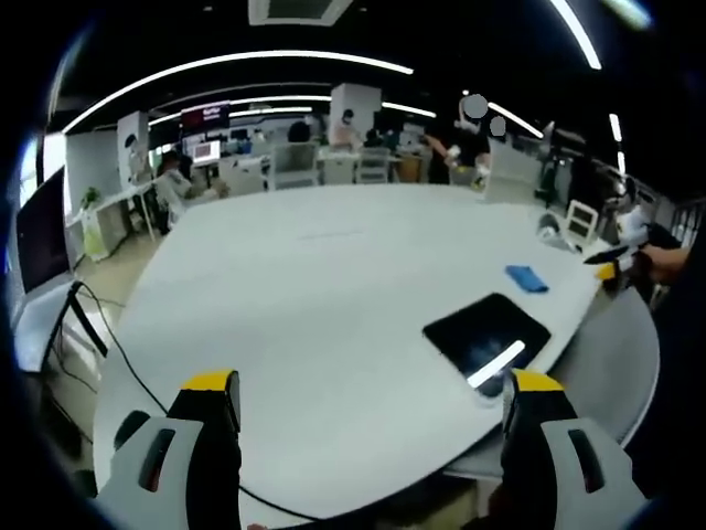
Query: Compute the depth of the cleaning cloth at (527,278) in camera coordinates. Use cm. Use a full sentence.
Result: The range from the camera to the cleaning cloth at (527,278) is 48.9 centimetres.
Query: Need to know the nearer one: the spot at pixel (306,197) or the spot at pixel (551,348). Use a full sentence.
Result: Of the spot at pixel (306,197) and the spot at pixel (551,348), the one in front from the camera's view is the spot at pixel (551,348).
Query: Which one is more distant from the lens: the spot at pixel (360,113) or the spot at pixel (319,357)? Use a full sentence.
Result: Looking at the spot at pixel (360,113) and the spot at pixel (319,357), the one further back is the spot at pixel (360,113).
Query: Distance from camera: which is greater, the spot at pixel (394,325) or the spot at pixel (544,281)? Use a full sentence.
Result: Comparing the spot at pixel (544,281) and the spot at pixel (394,325), the more distant object is the spot at pixel (544,281).
